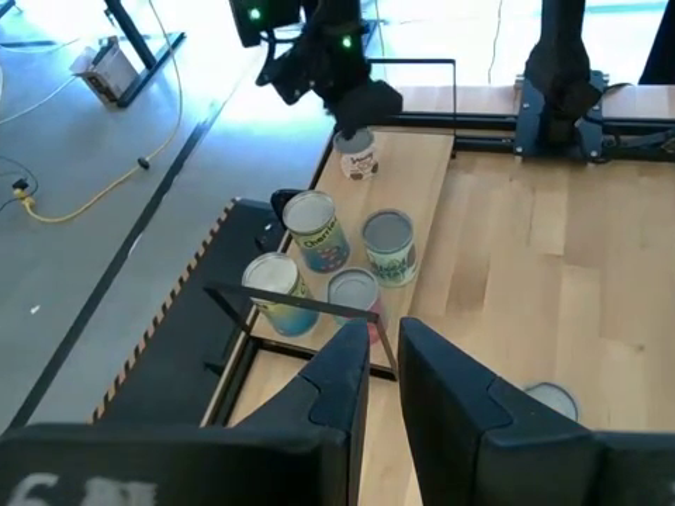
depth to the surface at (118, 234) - 7 ft
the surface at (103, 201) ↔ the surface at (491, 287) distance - 7 ft
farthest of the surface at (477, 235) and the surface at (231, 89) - the surface at (231, 89)
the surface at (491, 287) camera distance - 2 ft
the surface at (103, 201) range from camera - 7 ft
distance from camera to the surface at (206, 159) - 7 ft
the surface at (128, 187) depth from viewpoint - 7 ft
